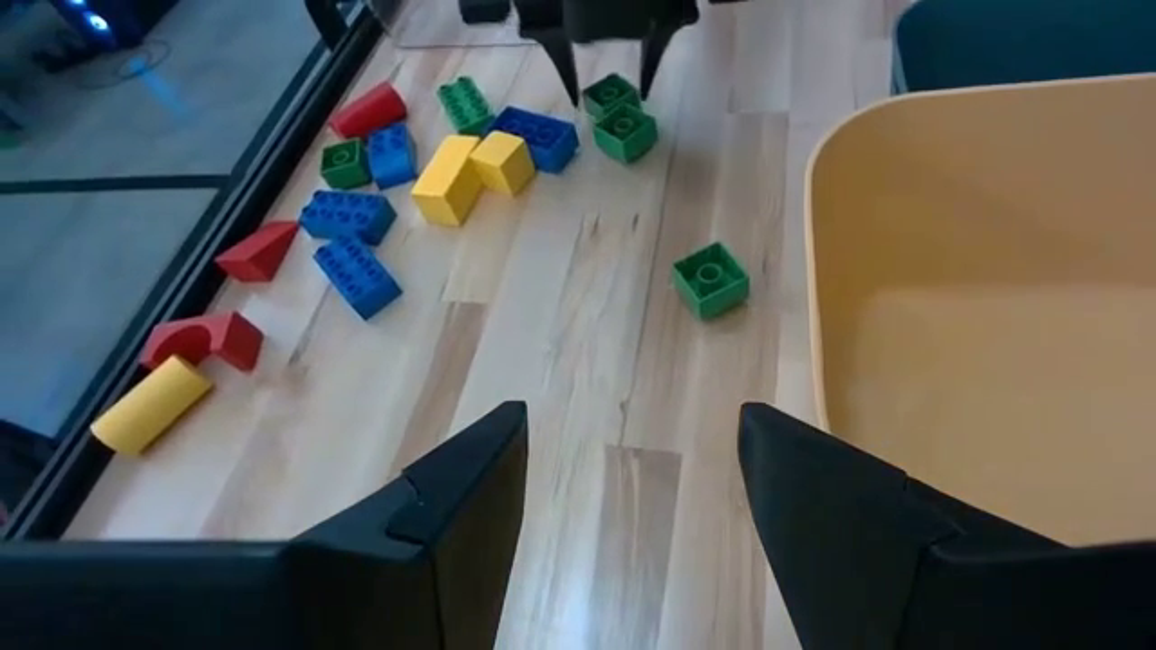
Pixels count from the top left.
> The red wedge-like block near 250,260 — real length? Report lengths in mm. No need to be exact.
about 52 mm
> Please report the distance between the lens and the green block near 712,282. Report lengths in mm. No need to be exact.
about 320 mm
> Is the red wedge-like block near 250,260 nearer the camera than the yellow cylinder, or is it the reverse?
the yellow cylinder
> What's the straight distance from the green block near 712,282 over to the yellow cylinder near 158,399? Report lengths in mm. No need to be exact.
about 342 mm
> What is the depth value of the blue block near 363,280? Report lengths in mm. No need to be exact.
about 380 mm
